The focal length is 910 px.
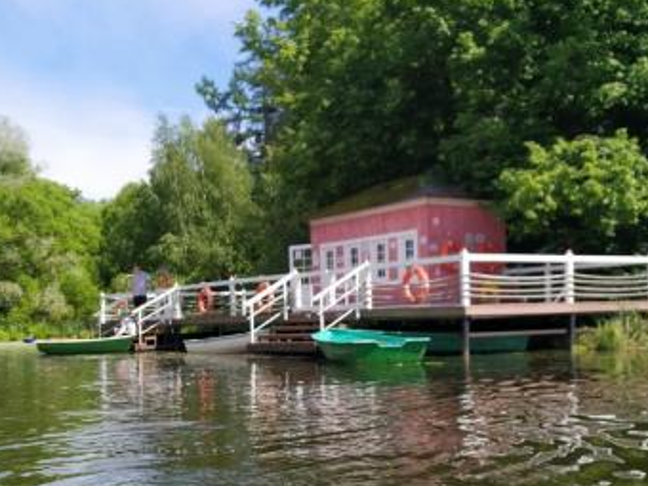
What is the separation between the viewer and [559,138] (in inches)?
871

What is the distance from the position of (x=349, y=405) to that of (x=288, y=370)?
6.42 meters

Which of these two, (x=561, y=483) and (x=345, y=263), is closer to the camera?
(x=561, y=483)

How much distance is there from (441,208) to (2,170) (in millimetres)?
33439

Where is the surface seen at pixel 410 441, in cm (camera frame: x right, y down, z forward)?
(79, 181, 823)

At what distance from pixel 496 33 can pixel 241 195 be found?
74.4ft

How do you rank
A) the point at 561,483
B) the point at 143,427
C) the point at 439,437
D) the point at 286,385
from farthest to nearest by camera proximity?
1. the point at 286,385
2. the point at 143,427
3. the point at 439,437
4. the point at 561,483

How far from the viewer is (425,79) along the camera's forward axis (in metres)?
27.7

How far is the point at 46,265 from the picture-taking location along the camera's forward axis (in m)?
45.6

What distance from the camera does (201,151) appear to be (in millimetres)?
44220

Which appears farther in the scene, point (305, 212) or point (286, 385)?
point (305, 212)

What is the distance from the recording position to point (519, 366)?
16709 millimetres

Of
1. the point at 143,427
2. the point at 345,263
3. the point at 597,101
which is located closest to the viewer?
the point at 143,427

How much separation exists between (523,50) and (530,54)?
221 mm

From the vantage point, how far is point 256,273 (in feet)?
136

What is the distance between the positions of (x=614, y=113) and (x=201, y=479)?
20.0 meters

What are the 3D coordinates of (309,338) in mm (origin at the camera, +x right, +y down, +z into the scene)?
(-339, 2282, 21750)

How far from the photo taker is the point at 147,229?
45.4 m

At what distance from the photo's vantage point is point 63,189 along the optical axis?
5003cm

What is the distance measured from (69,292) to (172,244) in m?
7.97

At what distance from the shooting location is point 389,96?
87.5 ft

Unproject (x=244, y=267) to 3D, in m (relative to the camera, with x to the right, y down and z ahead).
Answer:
(-3.70, 1.17, 42.87)

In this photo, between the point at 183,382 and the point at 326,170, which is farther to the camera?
the point at 326,170
